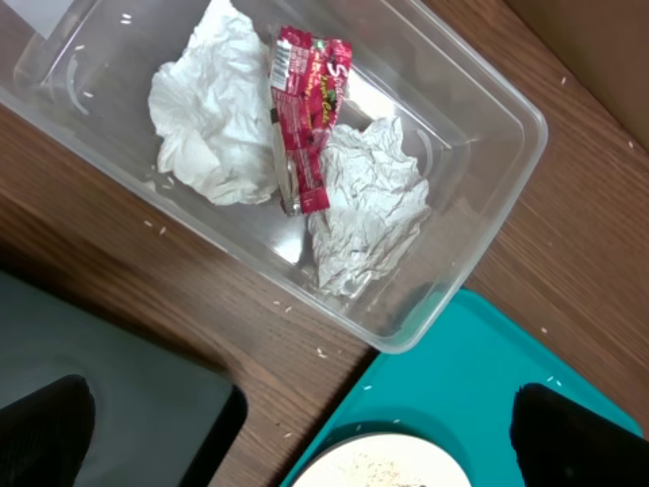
Along the optical axis, point <371, 421> is offset behind point <168, 125> by 9.4 cm.
Along the optical axis, point <484, 375> is offset behind point <184, 300> by 6.8 cm.
Along the optical axis, point <596, 188> is offset behind point <62, 22> by 13.4 cm.
Point <253, 334> lies at roughly 36.1 cm from the camera.
